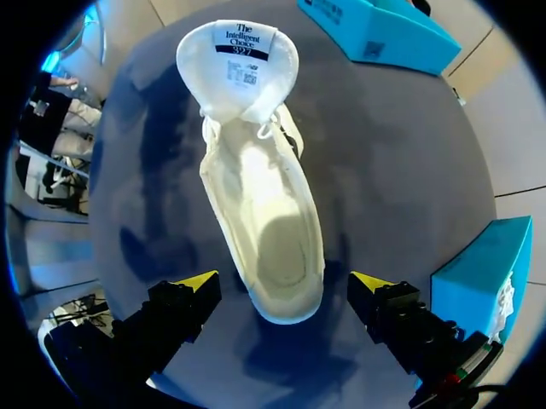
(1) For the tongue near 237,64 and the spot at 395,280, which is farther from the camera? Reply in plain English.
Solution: The spot at 395,280 is more distant.
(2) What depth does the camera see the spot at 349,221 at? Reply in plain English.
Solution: I'd say 216mm.
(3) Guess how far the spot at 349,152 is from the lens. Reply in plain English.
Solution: The camera is 224mm from the spot at 349,152.
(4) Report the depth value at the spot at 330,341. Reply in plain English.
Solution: Its depth is about 202mm.
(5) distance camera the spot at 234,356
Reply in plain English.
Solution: The spot at 234,356 sits about 200mm away.
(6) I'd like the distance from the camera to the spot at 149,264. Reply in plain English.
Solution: Roughly 214mm from the viewpoint.
